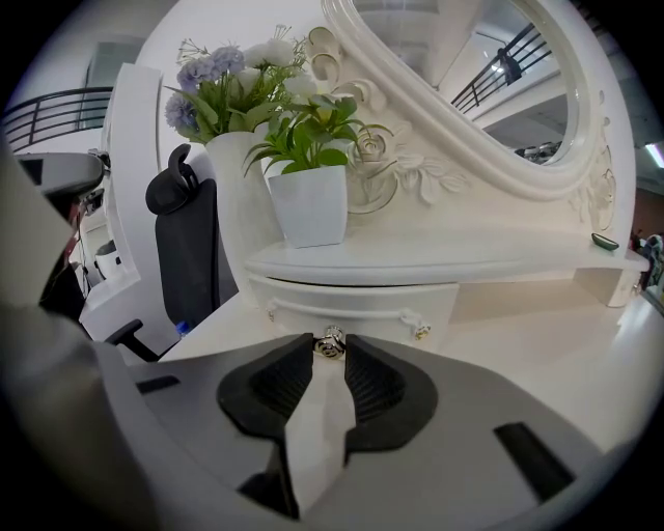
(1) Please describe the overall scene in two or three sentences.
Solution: A gripper with black fingers is positioned in front of a white dressing table with an ornate framed mirror and carved floral decoration. A potted green plant and a vase of pale purple and white flowers stand to the left of the mirror. A black office chair and dark railings are visible in the background.
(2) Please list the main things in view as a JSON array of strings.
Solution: ["gripper", "dressing table", "mirror", "drawer", "potted plant", "flowers", "vase", "office chair", "railing"]
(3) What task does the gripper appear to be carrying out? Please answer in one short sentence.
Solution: The gripper appears to be reaching for the knob of a drawer, probably to open or close it.
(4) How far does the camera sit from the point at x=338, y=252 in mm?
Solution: 128 millimetres.
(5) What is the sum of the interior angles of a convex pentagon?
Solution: 540 degrees
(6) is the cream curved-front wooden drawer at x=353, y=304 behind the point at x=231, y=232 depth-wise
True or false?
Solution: False.
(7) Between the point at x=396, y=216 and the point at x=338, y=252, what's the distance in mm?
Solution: 117 millimetres.
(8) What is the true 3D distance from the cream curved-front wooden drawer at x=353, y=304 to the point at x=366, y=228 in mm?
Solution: 124 millimetres.
